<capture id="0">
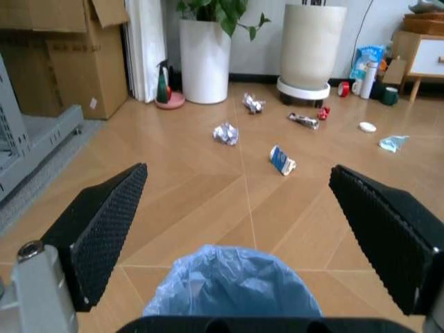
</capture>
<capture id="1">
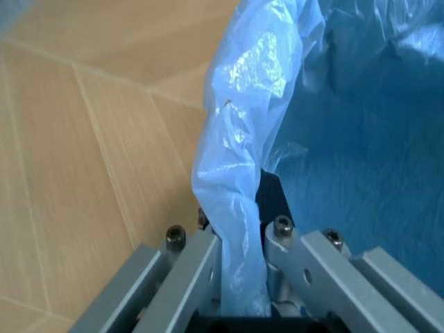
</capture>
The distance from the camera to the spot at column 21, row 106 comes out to 0.48 metres.
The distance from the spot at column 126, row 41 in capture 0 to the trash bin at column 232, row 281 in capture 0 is 1.45 metres.
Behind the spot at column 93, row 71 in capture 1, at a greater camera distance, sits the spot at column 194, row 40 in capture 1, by 0.10 metres.
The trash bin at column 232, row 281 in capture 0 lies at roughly 0.37 metres from the camera.
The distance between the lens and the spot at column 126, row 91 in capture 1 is 0.54 metres.
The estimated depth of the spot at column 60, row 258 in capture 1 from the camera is 0.38 metres.
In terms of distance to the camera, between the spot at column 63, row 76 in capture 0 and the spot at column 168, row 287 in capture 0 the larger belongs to the spot at column 63, row 76 in capture 0.
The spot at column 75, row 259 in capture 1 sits 0.38 metres from the camera.
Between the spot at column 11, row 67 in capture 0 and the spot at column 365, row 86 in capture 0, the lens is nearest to the spot at column 11, row 67 in capture 0.
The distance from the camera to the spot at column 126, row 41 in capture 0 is 1.44 metres.
